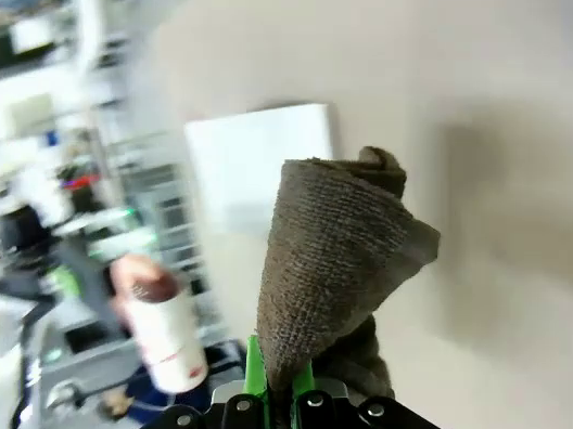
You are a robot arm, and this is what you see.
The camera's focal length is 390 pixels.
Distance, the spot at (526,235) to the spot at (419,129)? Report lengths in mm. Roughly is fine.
98
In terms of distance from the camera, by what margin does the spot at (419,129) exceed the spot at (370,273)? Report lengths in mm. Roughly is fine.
124
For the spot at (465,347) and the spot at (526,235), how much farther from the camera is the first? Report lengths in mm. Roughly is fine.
62
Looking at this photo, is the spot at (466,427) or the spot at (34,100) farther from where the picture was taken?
spot at (34,100)
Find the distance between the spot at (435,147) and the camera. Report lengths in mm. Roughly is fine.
244
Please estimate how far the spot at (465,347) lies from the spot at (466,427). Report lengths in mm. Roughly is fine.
81
